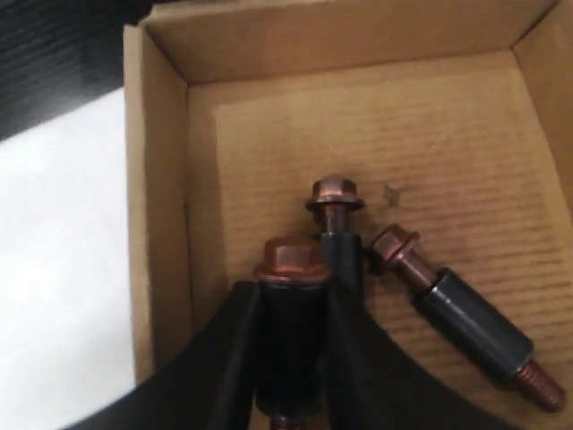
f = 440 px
Give me the depth of the surface at column 380, row 369. Roughly is fine. Reply in plain English.
Estimated at 0.08 metres.

Not the pixel distance, the real one: how far is the cardboard box @ column 163, row 225 from the surface at column 402, row 21? Roughly is fine. Reply in plain English.
Looks like 0.11 metres.

Estimate the camera's range to the surface at column 384, row 240. Roughly is fine. Reply in plain English.
Depth: 0.15 metres.

Which one is closer up, the cardboard box @ column 163, row 225 or the surface at column 76, row 169? Reply in plain English.
It's the cardboard box @ column 163, row 225.

Estimate depth: the surface at column 13, row 110. Roughly is fine. Reply in plain English.
Looks like 0.18 metres.

how far away is the surface at column 372, row 253 from the camera in this shot
Roughly is fine. Reply in plain English.
Maybe 0.15 metres.

Find the depth of the surface at column 310, row 276. Roughly is fine. Reply in plain English.
The depth is 0.11 metres.

